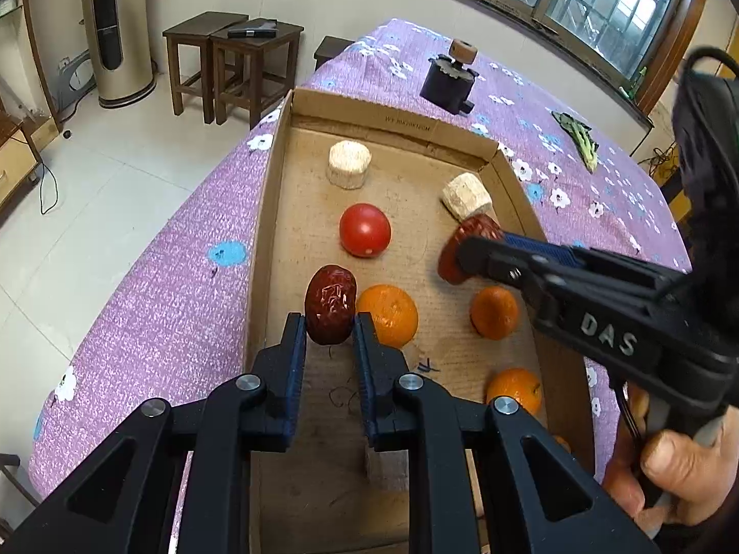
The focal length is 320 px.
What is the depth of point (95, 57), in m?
1.116
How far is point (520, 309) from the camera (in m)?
0.201
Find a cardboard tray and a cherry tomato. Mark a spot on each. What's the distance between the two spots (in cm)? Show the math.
Cardboard tray: at (316, 508), depth ≈ 10.7 cm
Cherry tomato: at (364, 227), depth ≈ 17.2 cm
Difference across the image ≈ 13.5 cm
Depth difference = 17.2 - 10.7 = 6.5 cm
Straight-line distance = √(difference across the image² + depth difference²) = √(13.5² + 6.5²) = 15.0 cm
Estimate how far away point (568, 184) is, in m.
0.308
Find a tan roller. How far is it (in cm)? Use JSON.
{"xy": [461, 50], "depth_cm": 29.6}
